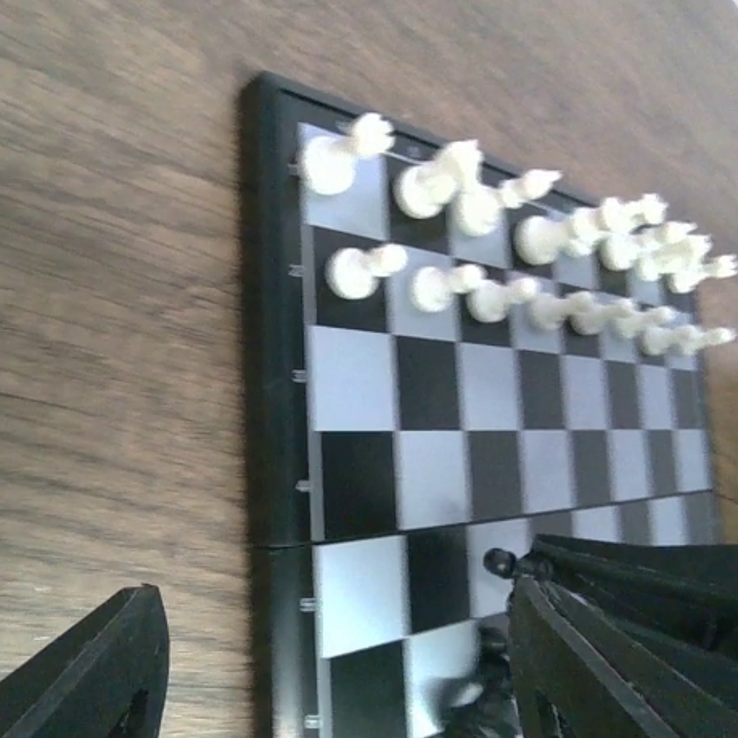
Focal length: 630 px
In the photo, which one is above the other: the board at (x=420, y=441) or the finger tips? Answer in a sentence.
In the photo, the board at (x=420, y=441) is above the finger tips.
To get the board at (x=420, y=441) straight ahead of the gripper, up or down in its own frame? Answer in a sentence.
To aim directly at the board at (x=420, y=441), the end effector must shift, in its own frame, down.
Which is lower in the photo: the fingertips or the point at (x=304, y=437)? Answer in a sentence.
In the photo, the fingertips appear lower than the point at (x=304, y=437).
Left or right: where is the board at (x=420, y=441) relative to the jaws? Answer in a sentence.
In the photo, the board at (x=420, y=441) is found to the right of the gripper.
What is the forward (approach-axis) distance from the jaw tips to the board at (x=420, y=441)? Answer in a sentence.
The fingertips would draw level with the board at (x=420, y=441) after a forward move of 112 mm.
